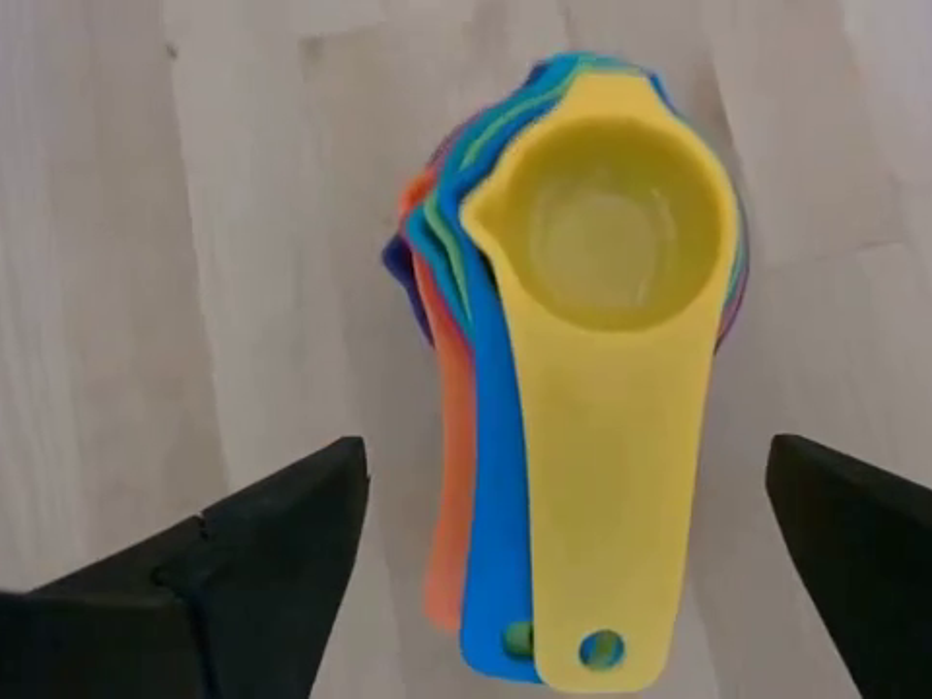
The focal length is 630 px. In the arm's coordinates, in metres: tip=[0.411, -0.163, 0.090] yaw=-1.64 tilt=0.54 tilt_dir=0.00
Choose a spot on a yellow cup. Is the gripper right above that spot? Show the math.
Yellow cup: at (610, 350)
Going straight down, the gripper lands at: (560, 457)
Error right in the image ≈ 0.011 m
Error up in the image ≈ 0.022 m
Image right, in the arm's axes = (cos(yaw), sin(yaw)) = (cos(-1.64), sin(-1.64)) = (-0.069, -0.998)
Image up, in the arm's axes = (-sin(yaw), cos(yaw)) = (0.998, -0.069)
Move = error right * image right + error up * image up = 0.011 * (-0.069, -0.998) + 0.022 * (0.998, -0.069) = (0.021, -0.012) m
Target = tip + move = (0.411, -0.163) + (0.021, -0.012) = (0.432, -0.175) m
Length of the move = sqrt(0.021^2 + (-0.012)^2) = 0.024 m
Lined up (within 0.02 m)? 0.024 >= 0.02, so no
